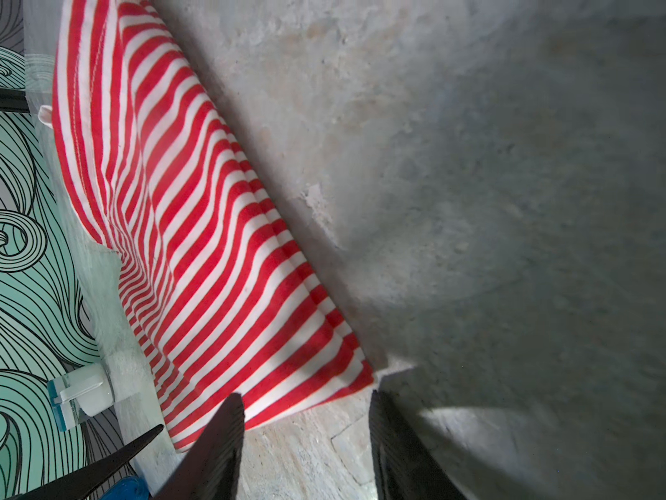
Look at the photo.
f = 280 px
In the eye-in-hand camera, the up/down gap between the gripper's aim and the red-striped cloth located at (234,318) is 0.6 cm up.
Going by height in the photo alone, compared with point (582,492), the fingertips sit higher.
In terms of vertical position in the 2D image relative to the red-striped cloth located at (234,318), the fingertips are further down.
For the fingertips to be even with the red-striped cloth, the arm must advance 3.6 cm.
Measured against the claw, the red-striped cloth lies left.
